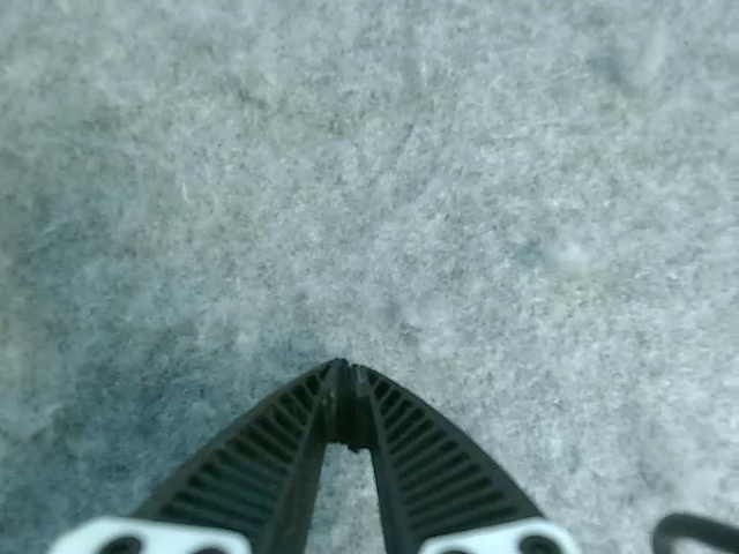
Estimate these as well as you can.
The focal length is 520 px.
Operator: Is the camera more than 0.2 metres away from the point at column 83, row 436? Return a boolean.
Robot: False
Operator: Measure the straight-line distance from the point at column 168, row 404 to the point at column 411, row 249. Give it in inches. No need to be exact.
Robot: 3 inches or so.
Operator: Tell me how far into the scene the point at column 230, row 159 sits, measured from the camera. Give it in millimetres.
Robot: I'd say 147 millimetres.
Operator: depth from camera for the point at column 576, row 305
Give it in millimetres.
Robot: 137 millimetres, roughly.
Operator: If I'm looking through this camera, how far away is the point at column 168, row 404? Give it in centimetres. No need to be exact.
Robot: 14 centimetres from the camera.
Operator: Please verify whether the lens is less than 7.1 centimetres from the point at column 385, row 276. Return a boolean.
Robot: False
